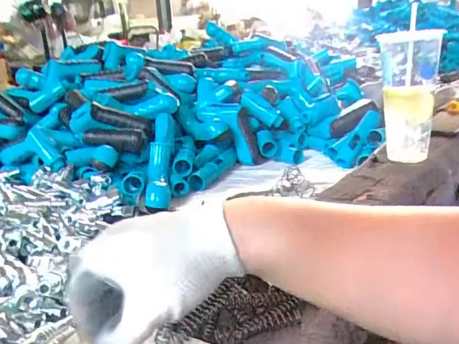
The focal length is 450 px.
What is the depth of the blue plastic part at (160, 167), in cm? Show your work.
Opposite edges: (163, 112), (157, 210)
Real span ≈ 15.8 cm
Span in the image = sqrt((163 - 157)^2 + (210 - 112)^2) = 98 px
Distance from the camera = focal length * real span / span in the image = 450 * 15.8 / 98 = 72.6 cm
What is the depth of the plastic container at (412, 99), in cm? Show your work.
Opposite edges: (408, 30), (417, 162)
Real span ≈ 20.6 cm
Span in the image = sqrt((417 - 408)^2 + (162 - 30)^2) = 132 px
Distance from the camera = focal length * real span / span in the image = 450 * 20.6 / 132 = 70.2 cm
